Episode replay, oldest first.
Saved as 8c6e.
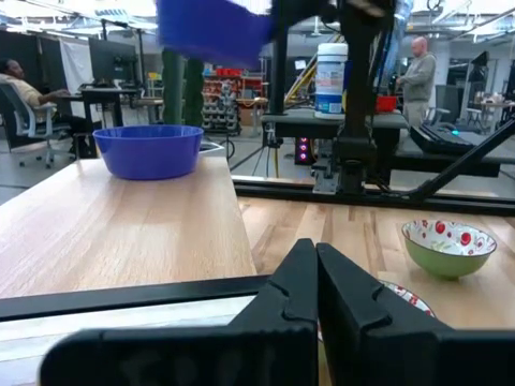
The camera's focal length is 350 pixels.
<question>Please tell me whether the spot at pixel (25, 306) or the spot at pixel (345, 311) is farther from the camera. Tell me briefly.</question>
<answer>The spot at pixel (25, 306) is farther.</answer>
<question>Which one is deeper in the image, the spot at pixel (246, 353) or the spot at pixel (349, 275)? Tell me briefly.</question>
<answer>The spot at pixel (349, 275).</answer>
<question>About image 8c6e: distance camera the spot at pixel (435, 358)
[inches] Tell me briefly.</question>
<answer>It's 1.5 inches away.</answer>
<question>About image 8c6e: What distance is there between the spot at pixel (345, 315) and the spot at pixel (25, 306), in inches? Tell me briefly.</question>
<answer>I'd say 5.8 inches.</answer>
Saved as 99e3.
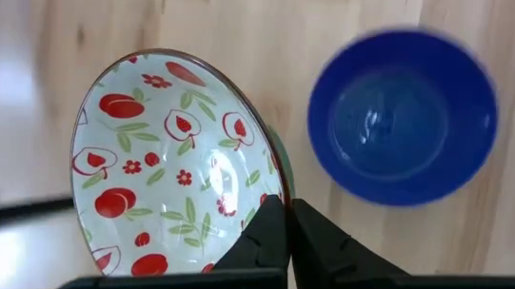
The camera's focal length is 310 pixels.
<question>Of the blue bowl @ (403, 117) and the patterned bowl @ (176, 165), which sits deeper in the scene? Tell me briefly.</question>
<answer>Farther: the blue bowl</answer>
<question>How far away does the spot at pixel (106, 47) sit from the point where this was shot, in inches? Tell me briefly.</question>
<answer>12.1 inches from the camera.</answer>
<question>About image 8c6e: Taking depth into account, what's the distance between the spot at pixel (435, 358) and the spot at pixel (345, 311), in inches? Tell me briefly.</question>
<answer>Close to 1.2 inches.</answer>
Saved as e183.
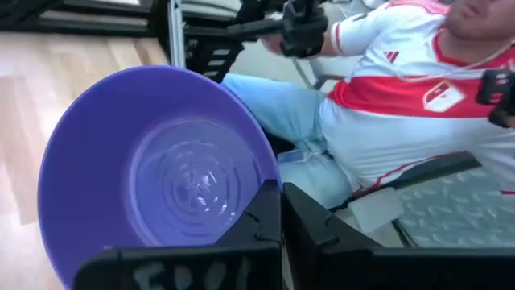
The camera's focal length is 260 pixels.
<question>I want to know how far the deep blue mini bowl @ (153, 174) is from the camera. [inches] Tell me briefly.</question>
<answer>It's roughly 6.1 inches from the lens.</answer>
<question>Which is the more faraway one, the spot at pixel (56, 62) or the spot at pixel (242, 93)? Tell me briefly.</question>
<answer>The spot at pixel (242, 93), I'd say.</answer>
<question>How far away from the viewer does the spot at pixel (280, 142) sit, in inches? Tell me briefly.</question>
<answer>The camera is 38.9 inches from the spot at pixel (280, 142).</answer>
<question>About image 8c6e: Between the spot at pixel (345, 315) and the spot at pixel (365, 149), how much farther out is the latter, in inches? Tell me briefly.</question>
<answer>The spot at pixel (365, 149) is farther by 24.4 inches.</answer>
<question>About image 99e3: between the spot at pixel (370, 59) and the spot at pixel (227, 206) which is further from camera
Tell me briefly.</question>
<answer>The spot at pixel (370, 59) is the more distant one.</answer>
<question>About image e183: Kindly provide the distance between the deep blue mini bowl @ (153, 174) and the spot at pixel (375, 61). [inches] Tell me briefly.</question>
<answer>It comes to 29.7 inches.</answer>
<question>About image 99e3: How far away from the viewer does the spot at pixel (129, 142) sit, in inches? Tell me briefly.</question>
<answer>Around 6.3 inches.</answer>
